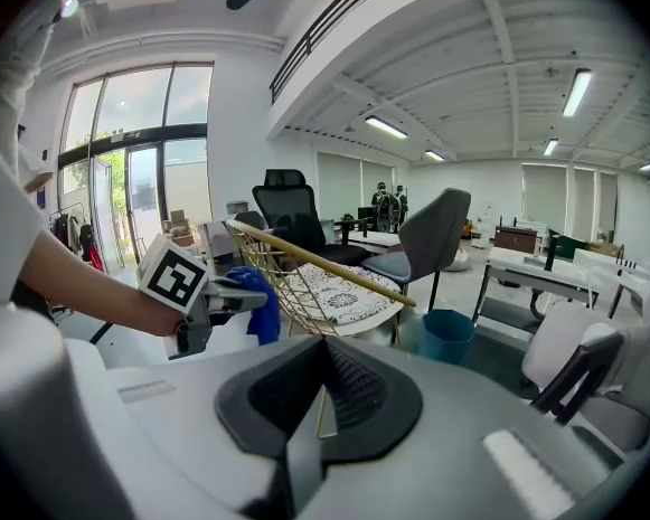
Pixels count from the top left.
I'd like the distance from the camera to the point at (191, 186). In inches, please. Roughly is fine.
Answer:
Estimated at 106 in.
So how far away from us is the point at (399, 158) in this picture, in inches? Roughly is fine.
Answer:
I'd estimate 207 in.
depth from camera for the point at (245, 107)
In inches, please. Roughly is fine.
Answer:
About 99 in from the camera.
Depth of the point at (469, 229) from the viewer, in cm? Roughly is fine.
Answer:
Looks like 430 cm.
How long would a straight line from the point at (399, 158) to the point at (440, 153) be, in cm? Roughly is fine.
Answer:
approx 151 cm
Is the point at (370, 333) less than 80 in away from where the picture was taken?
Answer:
yes
